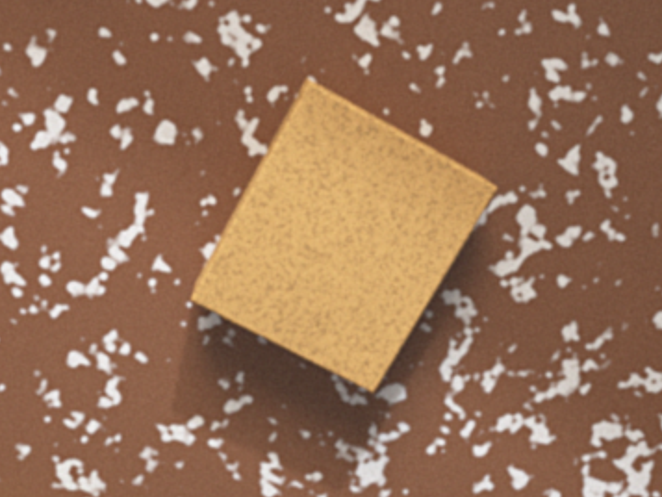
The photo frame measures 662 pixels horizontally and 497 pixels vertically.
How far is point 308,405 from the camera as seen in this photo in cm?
39.2

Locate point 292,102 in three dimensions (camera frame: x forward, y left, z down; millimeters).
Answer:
(361, 15, -57)

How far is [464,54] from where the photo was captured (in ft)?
1.19

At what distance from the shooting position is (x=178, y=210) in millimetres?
369

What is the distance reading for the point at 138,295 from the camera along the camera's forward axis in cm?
37.6

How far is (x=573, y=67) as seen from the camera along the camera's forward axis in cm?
36.5

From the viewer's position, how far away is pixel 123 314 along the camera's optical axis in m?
0.38

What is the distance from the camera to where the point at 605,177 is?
0.38m

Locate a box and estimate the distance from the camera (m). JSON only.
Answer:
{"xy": [342, 238], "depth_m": 0.347}

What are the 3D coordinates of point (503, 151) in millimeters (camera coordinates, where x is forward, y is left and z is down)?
(371, -69, -39)

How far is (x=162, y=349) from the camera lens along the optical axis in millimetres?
382
